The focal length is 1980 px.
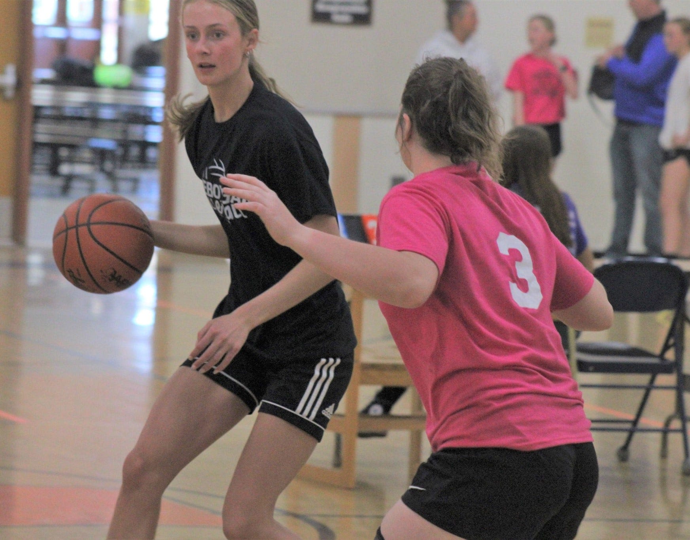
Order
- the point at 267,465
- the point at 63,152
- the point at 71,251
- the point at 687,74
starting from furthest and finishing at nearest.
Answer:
the point at 63,152
the point at 687,74
the point at 71,251
the point at 267,465

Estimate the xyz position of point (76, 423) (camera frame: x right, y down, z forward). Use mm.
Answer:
(-1210, 690, 8914)

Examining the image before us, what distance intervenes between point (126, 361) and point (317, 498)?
13.1 feet

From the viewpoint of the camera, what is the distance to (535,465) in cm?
345

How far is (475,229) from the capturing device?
3484mm

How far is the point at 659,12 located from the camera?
1748 cm

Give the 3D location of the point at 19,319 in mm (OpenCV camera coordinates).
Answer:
(-2173, 330, 13187)

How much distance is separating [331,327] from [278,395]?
271 millimetres

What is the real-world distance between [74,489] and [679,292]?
2884 mm

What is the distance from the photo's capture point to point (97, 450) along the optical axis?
321 inches

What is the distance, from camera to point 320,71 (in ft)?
66.0

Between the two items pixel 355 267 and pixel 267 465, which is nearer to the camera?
pixel 355 267

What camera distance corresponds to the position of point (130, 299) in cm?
1529

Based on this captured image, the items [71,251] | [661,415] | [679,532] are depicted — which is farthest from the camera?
[661,415]

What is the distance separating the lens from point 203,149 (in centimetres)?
503

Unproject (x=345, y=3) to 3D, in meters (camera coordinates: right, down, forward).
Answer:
(0.00, -2.69, 20.02)

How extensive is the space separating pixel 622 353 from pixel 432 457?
5495 millimetres

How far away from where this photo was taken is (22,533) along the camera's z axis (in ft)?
20.6

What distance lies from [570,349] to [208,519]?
2.02 m

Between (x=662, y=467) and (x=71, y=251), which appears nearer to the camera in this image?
(x=71, y=251)

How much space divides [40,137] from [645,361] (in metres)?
22.1

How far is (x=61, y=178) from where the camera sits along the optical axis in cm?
3098

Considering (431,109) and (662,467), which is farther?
(662,467)
